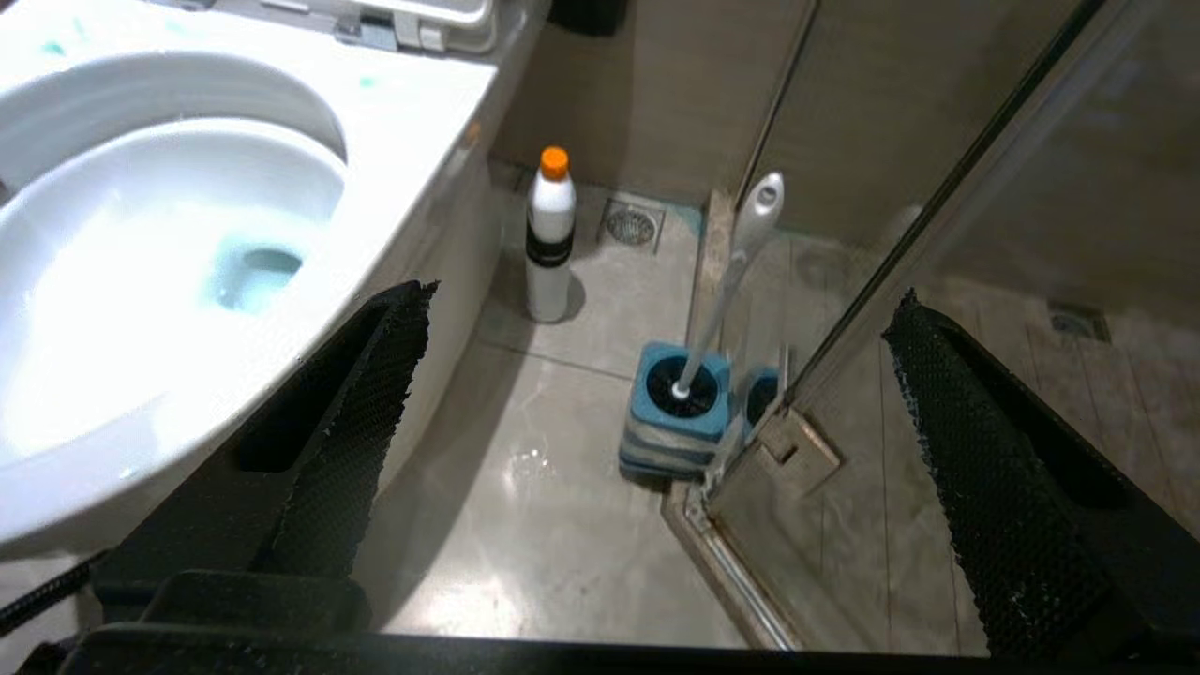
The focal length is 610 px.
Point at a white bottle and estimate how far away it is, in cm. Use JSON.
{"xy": [551, 193], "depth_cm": 70.2}
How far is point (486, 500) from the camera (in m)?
0.738
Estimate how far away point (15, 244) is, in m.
0.478
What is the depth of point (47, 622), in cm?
59.4
